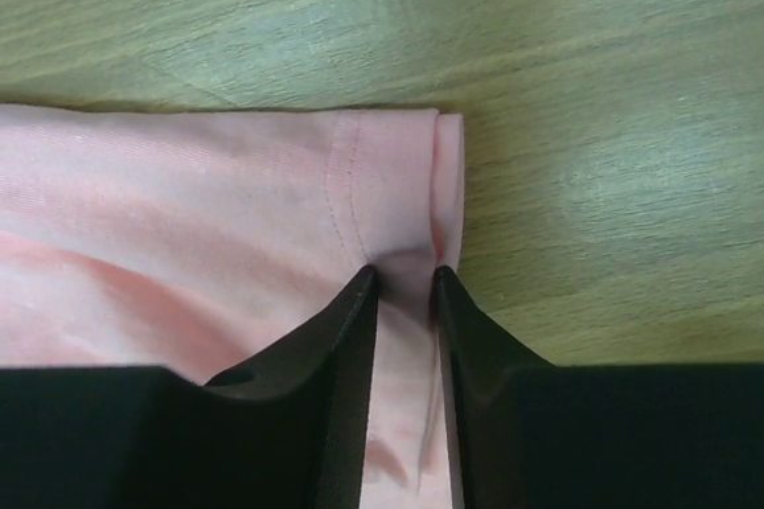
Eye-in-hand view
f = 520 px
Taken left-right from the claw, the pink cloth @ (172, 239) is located 0.068 metres left.
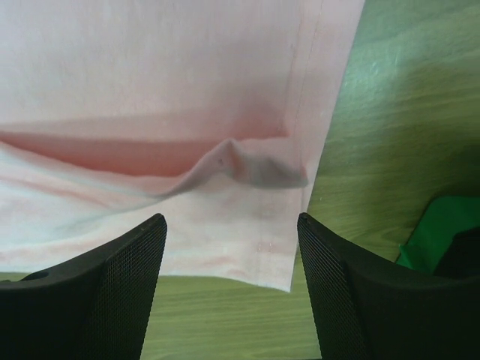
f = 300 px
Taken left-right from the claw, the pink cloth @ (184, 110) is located 0.022 metres left.
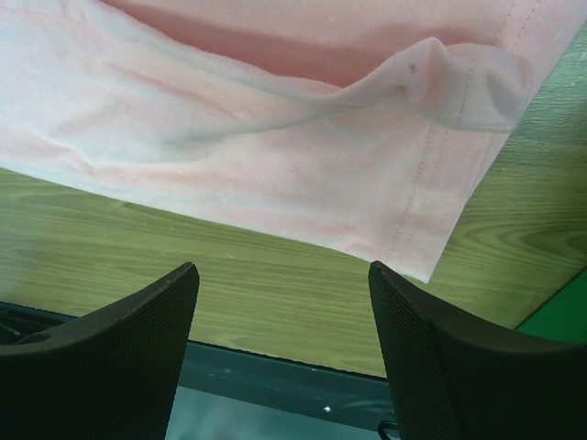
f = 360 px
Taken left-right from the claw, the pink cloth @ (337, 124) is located 0.025 metres right.
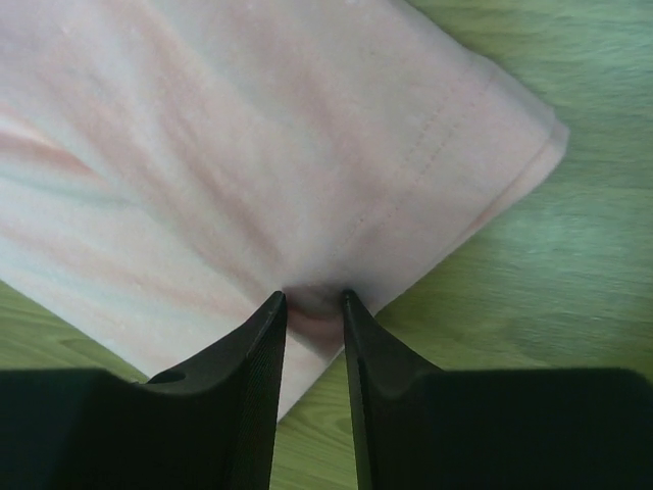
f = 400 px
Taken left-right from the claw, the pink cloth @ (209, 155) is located 0.035 metres left.
